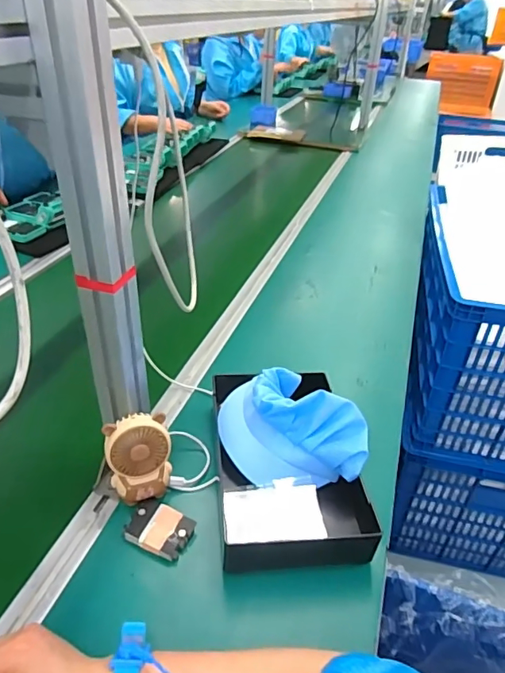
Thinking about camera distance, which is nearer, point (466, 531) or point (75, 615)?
point (75, 615)

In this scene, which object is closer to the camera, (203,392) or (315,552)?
(315,552)

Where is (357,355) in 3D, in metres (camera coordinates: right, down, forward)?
(0.190, 0.035, 0.884)

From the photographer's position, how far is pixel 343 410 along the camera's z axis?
605 mm

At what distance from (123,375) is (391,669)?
364 mm

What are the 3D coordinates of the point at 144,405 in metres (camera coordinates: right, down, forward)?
(-0.131, 0.085, 0.595)

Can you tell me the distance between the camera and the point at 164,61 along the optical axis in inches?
90.10

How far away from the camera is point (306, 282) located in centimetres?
110.7

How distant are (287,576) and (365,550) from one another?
0.295 ft

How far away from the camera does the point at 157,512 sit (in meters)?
0.560

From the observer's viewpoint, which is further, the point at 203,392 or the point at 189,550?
the point at 203,392

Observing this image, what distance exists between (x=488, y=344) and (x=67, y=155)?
2.879 feet

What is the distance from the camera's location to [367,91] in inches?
90.96

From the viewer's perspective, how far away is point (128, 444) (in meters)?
0.535

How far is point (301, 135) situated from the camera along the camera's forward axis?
2179 mm

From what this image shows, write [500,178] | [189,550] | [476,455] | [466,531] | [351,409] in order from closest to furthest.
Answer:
1. [189,550]
2. [351,409]
3. [476,455]
4. [466,531]
5. [500,178]

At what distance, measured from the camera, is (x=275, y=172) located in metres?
2.262

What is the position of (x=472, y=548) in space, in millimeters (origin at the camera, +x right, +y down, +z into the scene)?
(617, 593, 1369)

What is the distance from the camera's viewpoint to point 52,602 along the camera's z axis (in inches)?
19.08

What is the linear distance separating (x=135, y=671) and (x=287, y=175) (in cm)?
216.2

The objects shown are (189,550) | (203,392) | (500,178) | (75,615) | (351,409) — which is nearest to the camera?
(75,615)

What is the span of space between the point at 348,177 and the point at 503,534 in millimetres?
1517

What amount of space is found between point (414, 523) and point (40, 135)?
1323 mm
